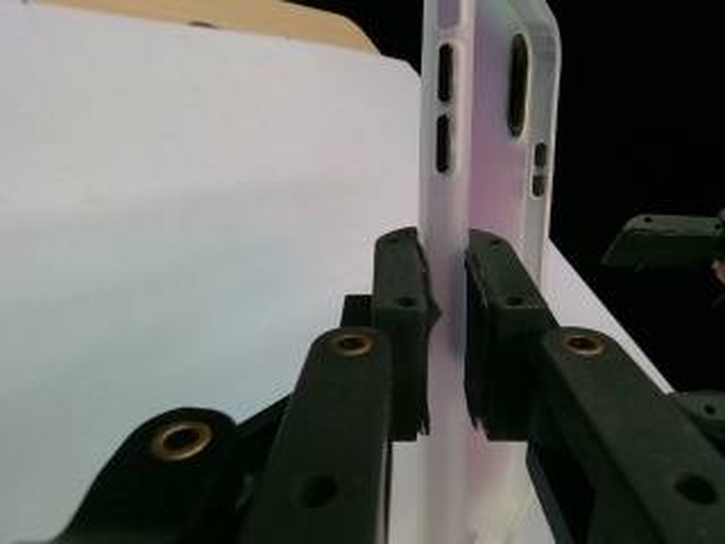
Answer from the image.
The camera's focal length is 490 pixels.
Tell me the distance from the viewpoint to the point at (37, 418). Report lengths in inches. Digits only. 7.5
At what distance from the camera does the point at (254, 395) appear in inches? Digits only. 9.5
When you look at this photo, can you tell me which of the two, the phone case seen at (488, 146) or the point at (195, 425), is positioned farther away from the camera that took it? phone case seen at (488, 146)
How far is the point at (501, 225) from where the picture was taken in inches? Digits only. 5.6
Not the pixel distance, the real one: how far is the phone case seen at (488, 146) from the point at (220, 198) in inches? Digits only. 8.0
Checking: how far is the point at (220, 198) from my camera right now in inches? Digits only. 11.8
